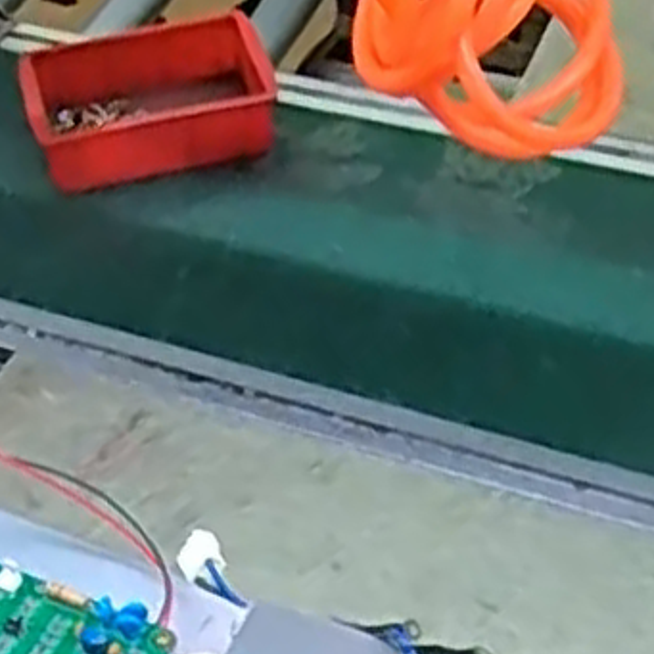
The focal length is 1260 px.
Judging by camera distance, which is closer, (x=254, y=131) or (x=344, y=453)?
(x=344, y=453)

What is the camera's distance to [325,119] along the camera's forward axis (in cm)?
104.9

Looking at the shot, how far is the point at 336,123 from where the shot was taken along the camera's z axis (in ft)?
3.445

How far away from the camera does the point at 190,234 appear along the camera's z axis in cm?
97.6

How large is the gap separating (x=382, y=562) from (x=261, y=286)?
0.833 feet

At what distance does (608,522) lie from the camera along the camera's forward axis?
79.0cm

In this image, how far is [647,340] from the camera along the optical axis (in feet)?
2.952

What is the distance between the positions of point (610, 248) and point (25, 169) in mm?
458

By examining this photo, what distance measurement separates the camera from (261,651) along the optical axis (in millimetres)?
362

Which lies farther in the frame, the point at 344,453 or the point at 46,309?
the point at 46,309

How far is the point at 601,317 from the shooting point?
0.910 meters

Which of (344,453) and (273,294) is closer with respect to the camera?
(344,453)

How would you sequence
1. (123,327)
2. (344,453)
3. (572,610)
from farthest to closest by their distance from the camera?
(123,327) > (344,453) > (572,610)

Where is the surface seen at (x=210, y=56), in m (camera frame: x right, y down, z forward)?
(-0.099, -0.226, 1.076)

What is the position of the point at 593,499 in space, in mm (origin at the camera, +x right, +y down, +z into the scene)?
(167, 109, 803)

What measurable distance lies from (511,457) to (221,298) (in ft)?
0.803

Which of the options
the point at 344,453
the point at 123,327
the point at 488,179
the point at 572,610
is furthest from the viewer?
the point at 488,179

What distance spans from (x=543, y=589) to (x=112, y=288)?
386 millimetres

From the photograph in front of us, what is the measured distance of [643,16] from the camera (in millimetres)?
1134

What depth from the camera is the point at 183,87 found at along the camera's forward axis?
1.080 meters

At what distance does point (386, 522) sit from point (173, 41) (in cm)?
47.5

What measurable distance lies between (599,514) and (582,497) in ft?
0.057

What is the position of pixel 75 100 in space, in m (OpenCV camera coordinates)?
(-0.208, -0.187, 1.051)
